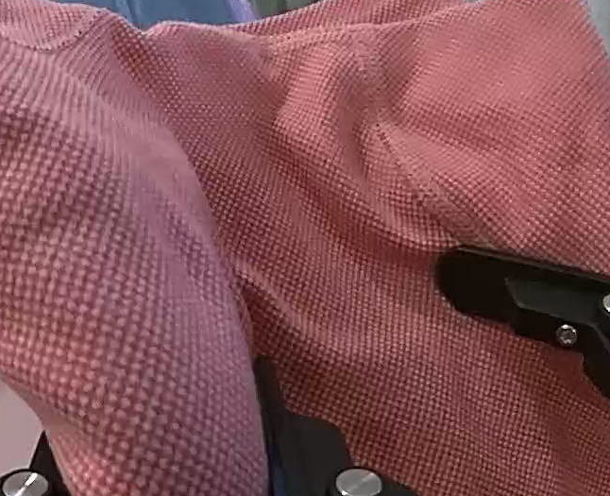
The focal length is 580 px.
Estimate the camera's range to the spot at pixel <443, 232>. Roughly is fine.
The camera is 14 centimeters from the spot at pixel <443, 232>.
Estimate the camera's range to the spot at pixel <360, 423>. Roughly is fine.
The camera is 13 centimeters from the spot at pixel <360, 423>.
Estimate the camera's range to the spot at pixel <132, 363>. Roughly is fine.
The camera is 7 centimeters from the spot at pixel <132, 363>.
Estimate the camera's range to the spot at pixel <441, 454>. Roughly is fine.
The camera is 13 centimeters from the spot at pixel <441, 454>.
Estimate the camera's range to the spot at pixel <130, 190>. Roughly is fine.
The camera is 9 centimeters from the spot at pixel <130, 190>.
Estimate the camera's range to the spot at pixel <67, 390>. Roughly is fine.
The camera is 7 centimeters from the spot at pixel <67, 390>.
